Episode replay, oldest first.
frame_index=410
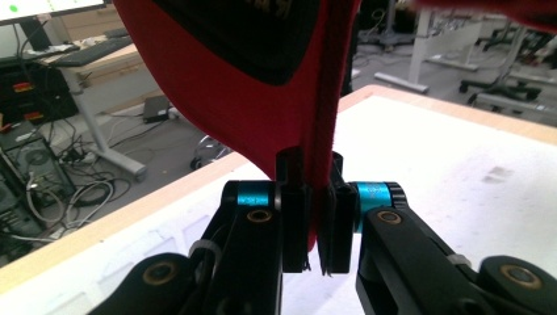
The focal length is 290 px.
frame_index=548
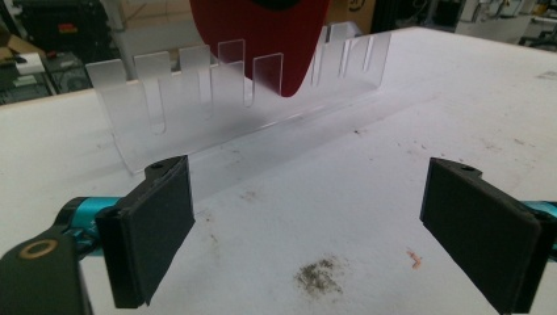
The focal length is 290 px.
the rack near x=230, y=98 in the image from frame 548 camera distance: 0.24 meters.
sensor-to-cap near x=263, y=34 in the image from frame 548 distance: 0.24 meters.
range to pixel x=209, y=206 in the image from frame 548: 0.19 meters.
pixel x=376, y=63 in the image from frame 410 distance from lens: 2.96 meters.
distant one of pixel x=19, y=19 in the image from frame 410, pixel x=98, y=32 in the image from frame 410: Pixel x=98, y=32 in the image from frame 410.
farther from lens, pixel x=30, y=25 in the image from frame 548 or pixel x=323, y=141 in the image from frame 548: Pixel x=30, y=25 in the image from frame 548.
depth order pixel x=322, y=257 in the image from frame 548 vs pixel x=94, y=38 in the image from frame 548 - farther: Pixel x=94, y=38 in the image from frame 548.
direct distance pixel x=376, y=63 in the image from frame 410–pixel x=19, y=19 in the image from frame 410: 2.78 meters.
